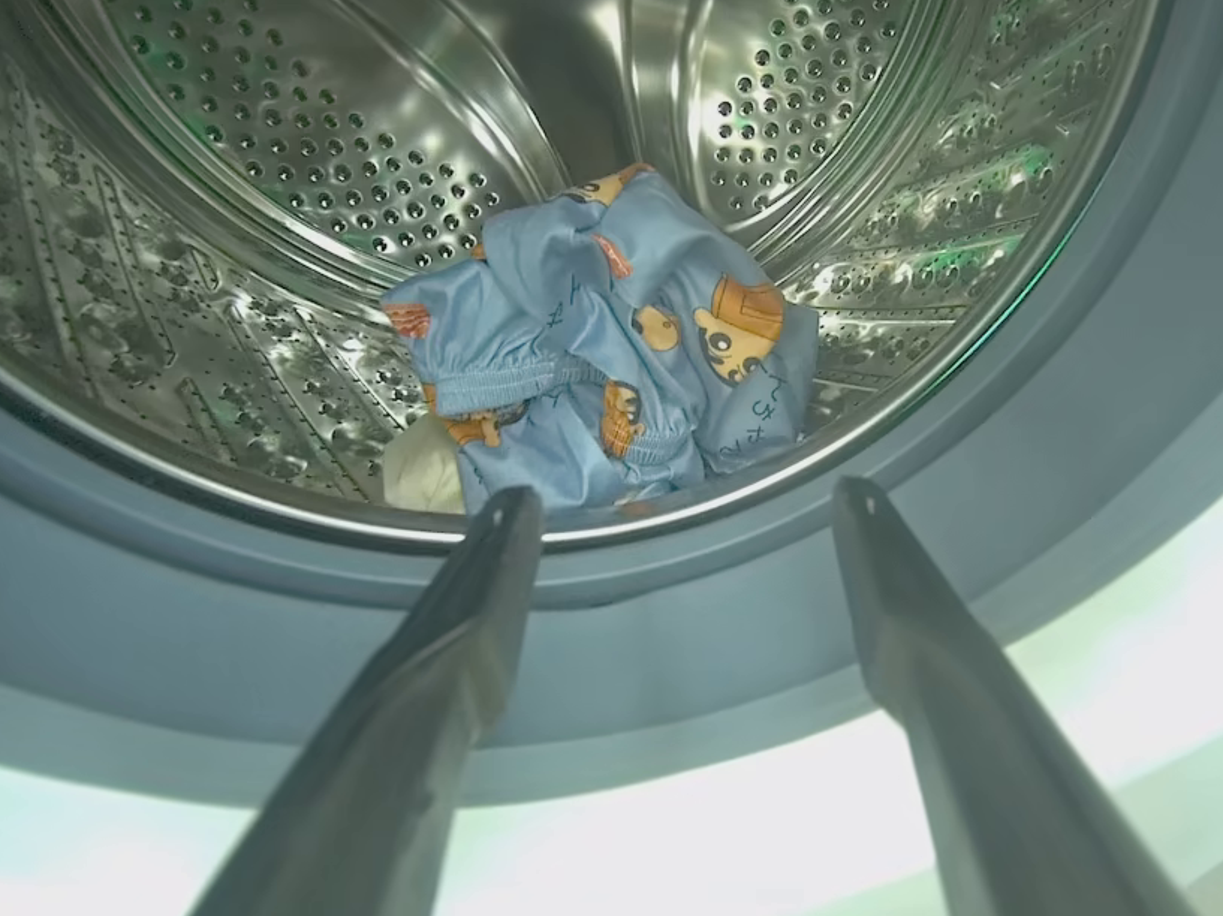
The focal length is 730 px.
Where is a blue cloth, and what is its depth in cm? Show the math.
Pixel: (611, 344)
Opposite edges: (440, 415), (768, 280)
Size in the image = sqrt((768 - 440)**2 + (415 - 280)**2) = 355 px
Real size ~ 14.2 cm
Depth = focal length * real size / size in the image = 730 * 14.2 / 355 = 29.2 cm
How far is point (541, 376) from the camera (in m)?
0.29
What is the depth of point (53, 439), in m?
0.18
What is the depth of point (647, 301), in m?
0.27
